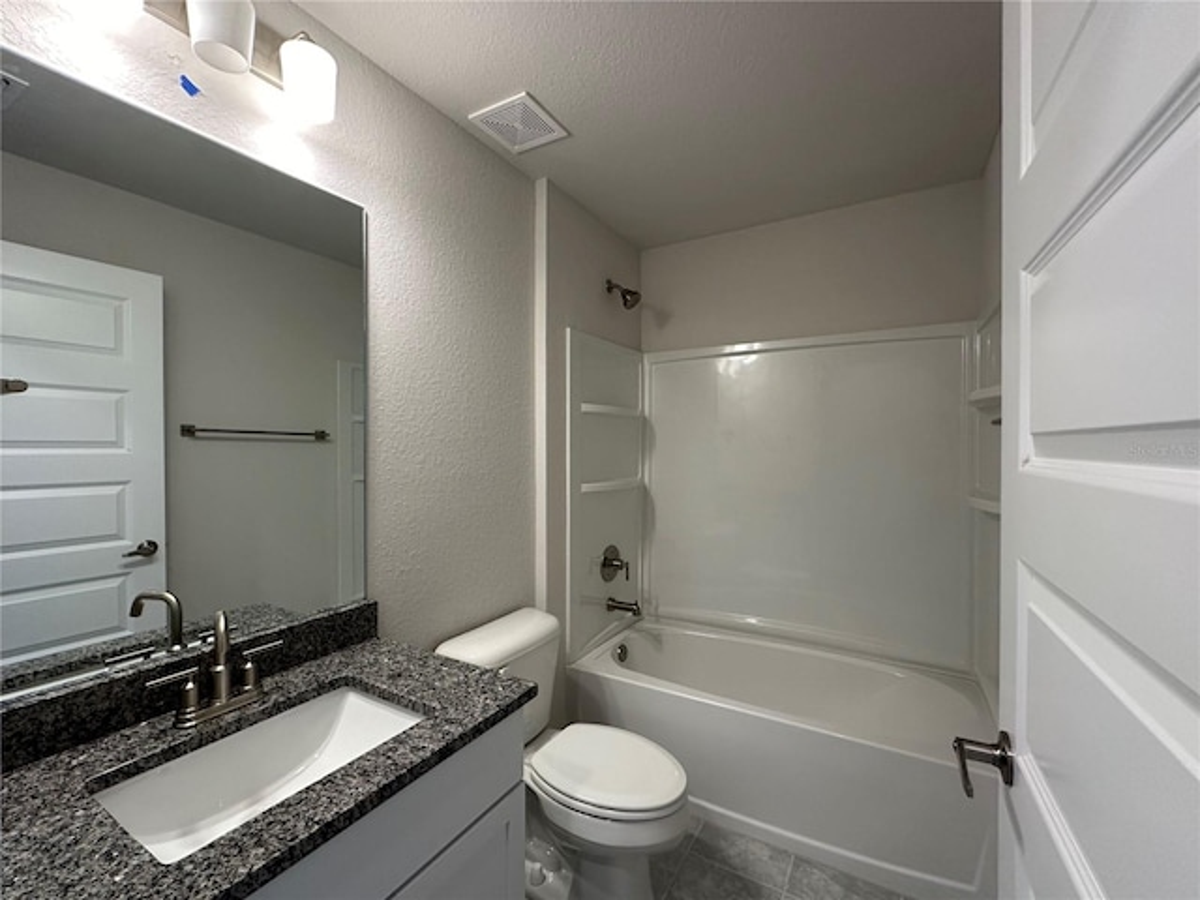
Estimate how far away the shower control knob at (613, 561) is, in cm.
237.7
